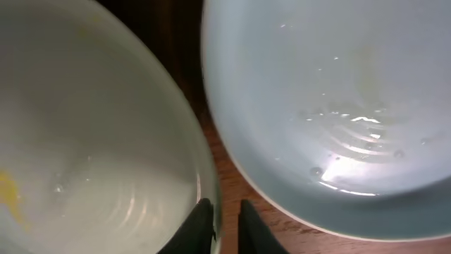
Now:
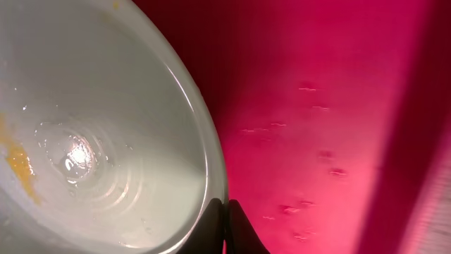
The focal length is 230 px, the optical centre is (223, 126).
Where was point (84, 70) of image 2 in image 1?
out of view
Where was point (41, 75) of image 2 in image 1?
out of view
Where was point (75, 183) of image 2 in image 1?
out of view
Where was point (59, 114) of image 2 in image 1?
out of view
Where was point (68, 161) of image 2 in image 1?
out of view
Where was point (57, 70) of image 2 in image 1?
out of view
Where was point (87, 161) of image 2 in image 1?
out of view
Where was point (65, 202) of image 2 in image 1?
out of view
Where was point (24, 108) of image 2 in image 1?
out of view
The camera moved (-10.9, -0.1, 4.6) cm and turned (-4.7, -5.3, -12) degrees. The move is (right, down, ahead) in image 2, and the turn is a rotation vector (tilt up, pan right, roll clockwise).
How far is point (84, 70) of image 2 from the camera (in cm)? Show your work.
In image 1: out of view, so can't triangulate
Estimated depth ≈ 11.2 cm
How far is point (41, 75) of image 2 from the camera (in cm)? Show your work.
In image 1: out of view, so can't triangulate
Estimated depth ≈ 11.6 cm
